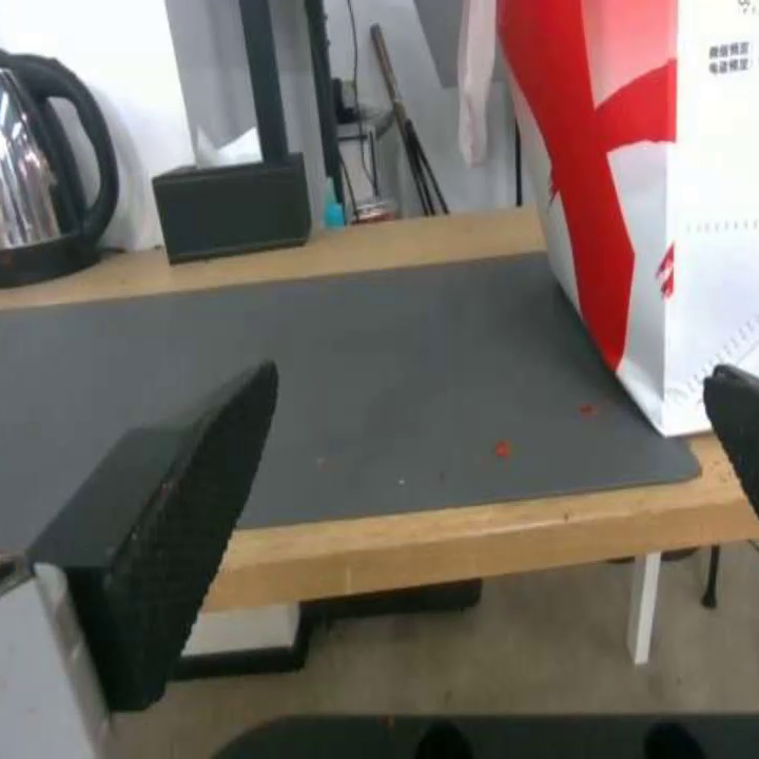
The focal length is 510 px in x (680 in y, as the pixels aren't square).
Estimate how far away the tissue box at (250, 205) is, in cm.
71.9
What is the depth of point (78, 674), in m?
0.063
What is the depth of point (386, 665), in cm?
118.6
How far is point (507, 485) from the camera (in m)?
0.279
